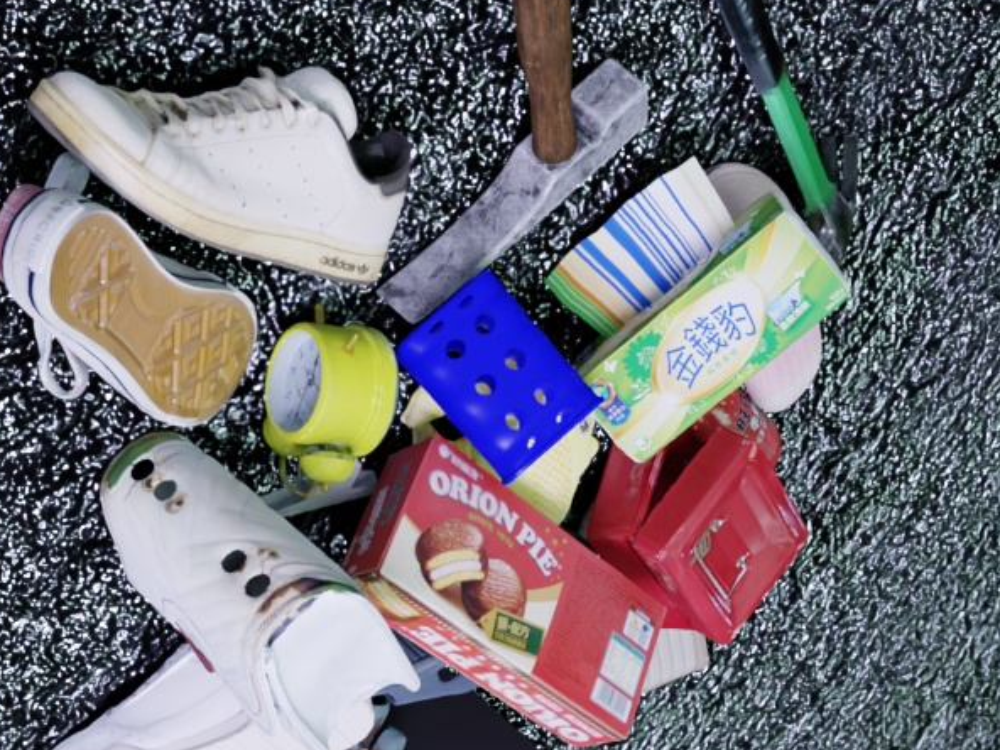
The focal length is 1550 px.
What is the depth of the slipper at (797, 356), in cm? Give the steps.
Opposite edges: (744, 163), (785, 410)
Physical size parallel to the image plane ≈ 19.5 cm
Apparent size = √((785 − 744)² + (410 − 163)²) = 250 px
Distance = focal length × physical size ÷ apparent size = 1550 × 19.5 ÷ 250 = 120.9 cm
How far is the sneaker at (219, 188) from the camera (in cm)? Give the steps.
Opposite edges: (31, 95), (405, 196)
Physical size parallel to the image plane ≈ 21.1 cm
Apparent size = √((405 − 31)² + (196 − 95)²) = 387 px
Distance = focal length × physical size ÷ apparent size = 1550 × 21.1 ÷ 387 = 84.5 cm
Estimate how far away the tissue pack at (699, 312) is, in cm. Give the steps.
Opposite edges: (595, 414), (820, 245)
Physical size parallel to the image plane ≈ 19.8 cm
Apparent size = √((820 − 595)² + (414 − 245)²) = 281 px
Distance = focal length × physical size ÷ apparent size = 1550 × 19.8 ÷ 281 = 109.2 cm
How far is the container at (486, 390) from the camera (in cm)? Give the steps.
Opposite edges: (439, 304), (558, 442)
Physical size parallel to the image plane ≈ 11.9 cm
Apparent size = √((558 − 439)² + (442 − 304)²) = 182 px
Distance = focal length × physical size ÷ apparent size = 1550 × 11.9 ÷ 182 = 101.3 cm
